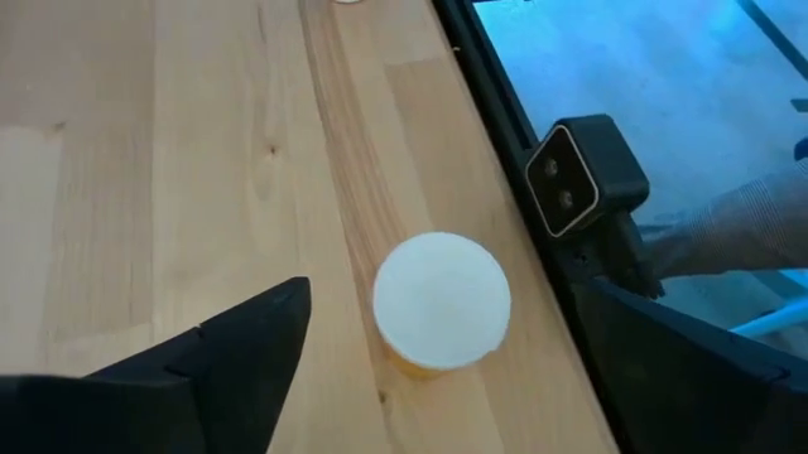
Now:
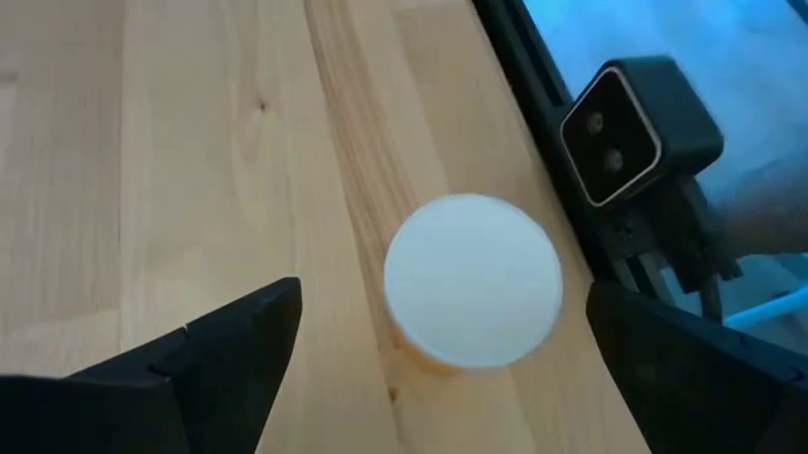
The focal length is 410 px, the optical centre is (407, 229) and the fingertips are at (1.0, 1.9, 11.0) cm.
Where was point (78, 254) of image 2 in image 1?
[117, 274]
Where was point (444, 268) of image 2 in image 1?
[420, 293]
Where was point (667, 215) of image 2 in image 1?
[610, 245]
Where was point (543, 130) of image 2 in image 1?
[513, 169]
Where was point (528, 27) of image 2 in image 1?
[502, 80]
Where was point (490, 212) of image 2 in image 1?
[456, 247]
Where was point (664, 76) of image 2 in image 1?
[603, 133]
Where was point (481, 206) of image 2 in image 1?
[449, 242]
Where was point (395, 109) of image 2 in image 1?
[387, 151]
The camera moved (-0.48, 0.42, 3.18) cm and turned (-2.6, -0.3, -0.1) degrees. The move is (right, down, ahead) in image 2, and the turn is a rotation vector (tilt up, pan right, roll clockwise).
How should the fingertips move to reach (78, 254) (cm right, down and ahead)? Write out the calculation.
In image 1: (117, 274)
Lens distortion: small
With the camera's turn undone = (117, 274) rotated by (2.6, 0.3, 0.1) degrees = (121, 255)
Parallax in x = 121 - 78 = 43 px
Pixels from centre = 121 - 407 = -286 px
Depth = (focal length · move right - pixels from centre · move ahead) / parallax = (410 · (-0.48) - (-286) · 3.18) / 43 = (-196.8 - (-909.48)) / 43 = 712.68 / 43 = 16.6 cm
Right of the camera ≈ -13.5 cm
Down from the camera ≈ 1.0 cm
Offset = (right, down, depth) - fingertips = (-13.5, 1.0, 16.6) - (1.0, 1.9, 11.0) = (-14.5, -0.9, 5.6) cm
If I closed now, would that point be between the fingertips? no
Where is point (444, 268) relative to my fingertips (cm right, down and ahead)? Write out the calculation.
In image 1: (420, 293)
Lens distortion: small
With the camera's turn undone = (420, 293) rotated by (2.6, 0.3, 0.1) degrees = (422, 274)
Parallax in x = 422 - 444 = -22 px
Pixels from centre = 422 - 407 = 15 px
Depth = (focal length · move right - pixels from centre · move ahead) / parallax = (410 · (-0.48) - 15 · 3.18) / (-22) = (-196.8 - 47.7) / (-22) = -244.5 / (-22) = 11.1 cm
Right of the camera = (x - centre x) · depth / focal length = (444 - 407) · 11.1 / 410 = 1.0 cm
Down from the camera = (y - centre y) · depth / focal length = (268 - 229) · 11.1 / 410 = 1.1 cm
Offset = (right, down, depth) - fingertips = (1.0, 1.1, 11.1) - (1.0, 1.9, 11.0) = (0.0, -0.8, 0.1) cm
If I closed now, would that point be between the fingertips? yes
